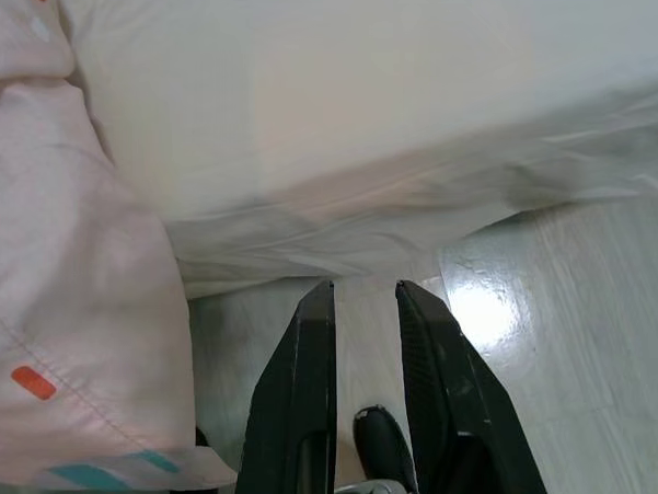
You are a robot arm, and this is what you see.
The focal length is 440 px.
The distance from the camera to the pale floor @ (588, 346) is 0.584 m.
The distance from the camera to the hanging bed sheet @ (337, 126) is 0.214 m.
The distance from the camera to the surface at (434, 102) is 0.212 m.
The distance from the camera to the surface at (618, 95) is 0.210 m.
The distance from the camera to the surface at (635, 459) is 0.559 m.
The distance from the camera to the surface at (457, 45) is 0.215 m.
